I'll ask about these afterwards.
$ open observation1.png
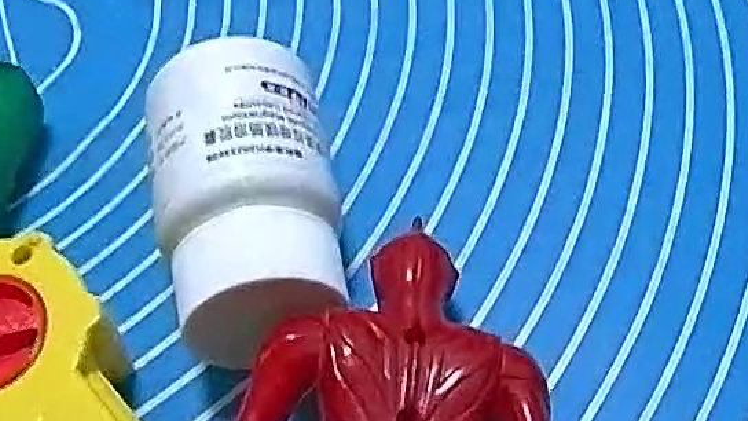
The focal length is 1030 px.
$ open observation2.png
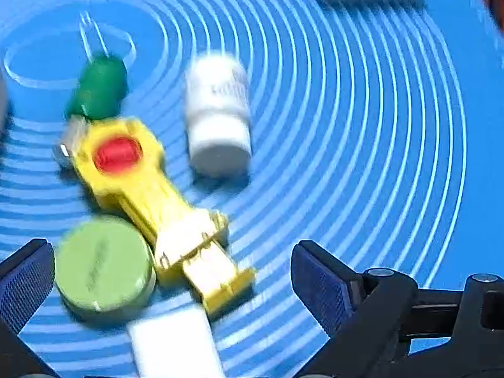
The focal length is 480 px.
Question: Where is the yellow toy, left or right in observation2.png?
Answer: left

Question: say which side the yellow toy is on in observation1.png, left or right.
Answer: left

